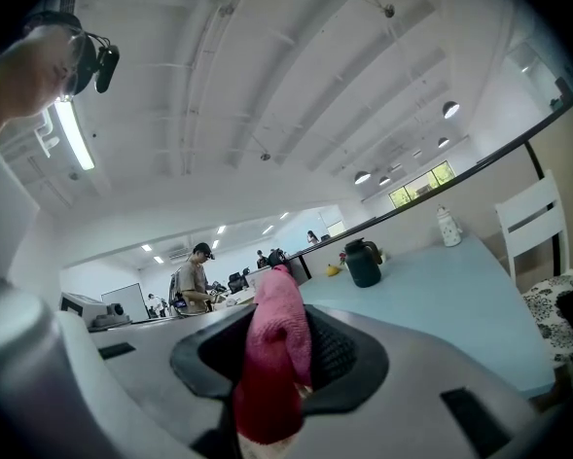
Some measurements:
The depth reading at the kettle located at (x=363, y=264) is 0.60 meters.
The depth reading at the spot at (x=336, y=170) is 5.37 meters.
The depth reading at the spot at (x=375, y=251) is 0.56 meters.
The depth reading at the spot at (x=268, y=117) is 2.56 meters.
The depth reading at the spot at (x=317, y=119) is 2.93 meters.
